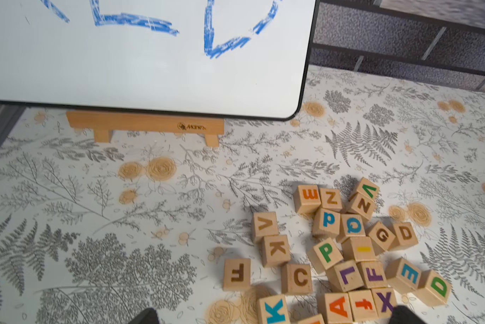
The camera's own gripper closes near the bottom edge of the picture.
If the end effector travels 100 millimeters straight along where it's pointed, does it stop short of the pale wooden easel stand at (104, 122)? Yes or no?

Yes

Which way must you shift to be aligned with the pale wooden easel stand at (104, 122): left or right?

left

